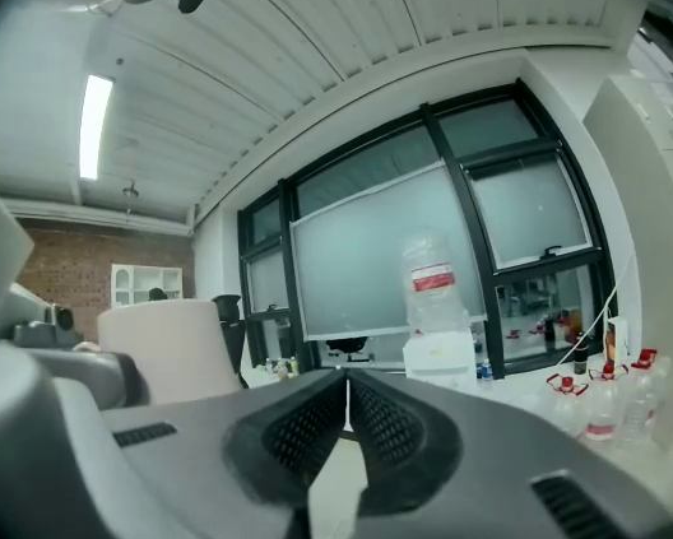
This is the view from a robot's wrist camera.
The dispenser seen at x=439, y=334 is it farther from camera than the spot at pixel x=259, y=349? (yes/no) No.
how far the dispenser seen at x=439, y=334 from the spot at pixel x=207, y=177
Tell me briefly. ~298cm
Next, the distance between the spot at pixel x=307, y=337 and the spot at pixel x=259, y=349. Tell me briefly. Best guess: 93cm.
